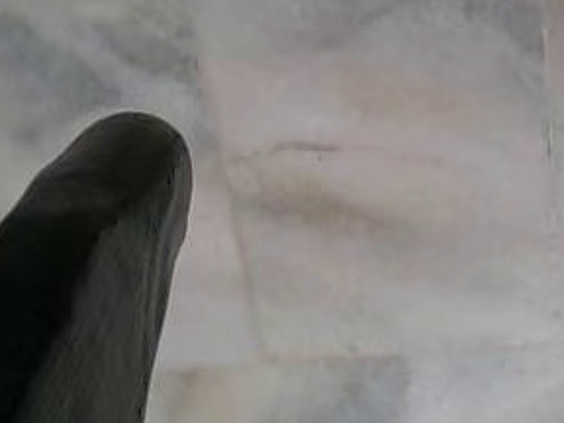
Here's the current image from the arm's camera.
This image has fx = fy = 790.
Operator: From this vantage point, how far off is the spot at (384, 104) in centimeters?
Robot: approx. 58.7 centimetres
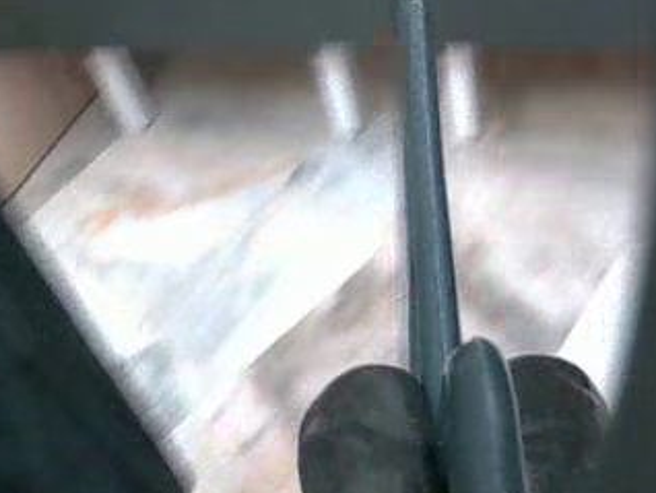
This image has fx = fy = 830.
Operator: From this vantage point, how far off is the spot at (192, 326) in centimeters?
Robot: approx. 104.6 centimetres
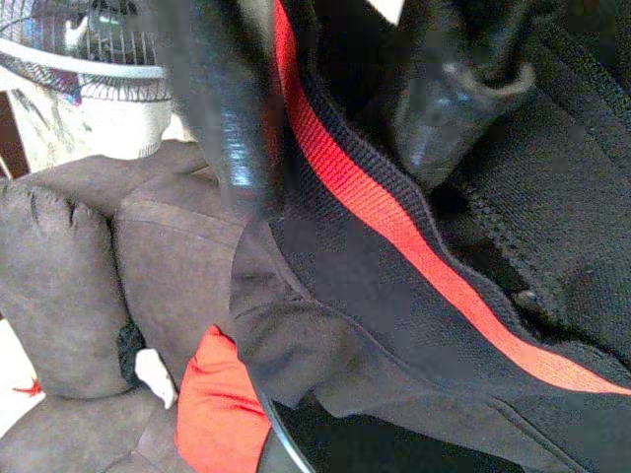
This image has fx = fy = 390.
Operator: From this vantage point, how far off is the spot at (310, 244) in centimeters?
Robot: approx. 9.9 centimetres
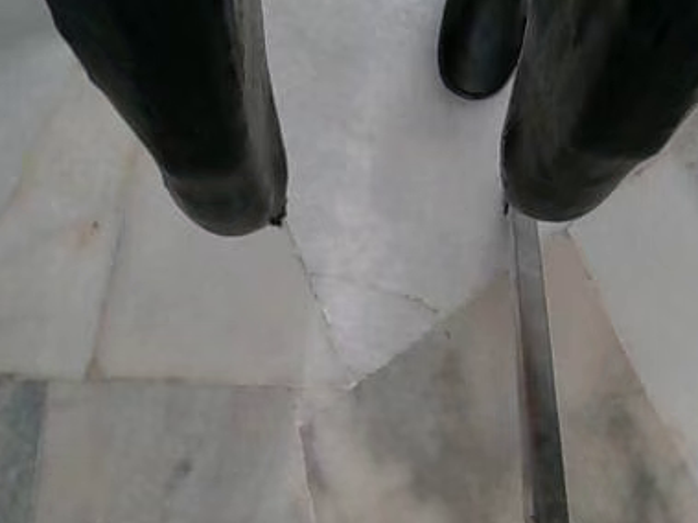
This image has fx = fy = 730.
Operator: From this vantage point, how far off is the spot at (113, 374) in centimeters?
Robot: approx. 64.0 centimetres
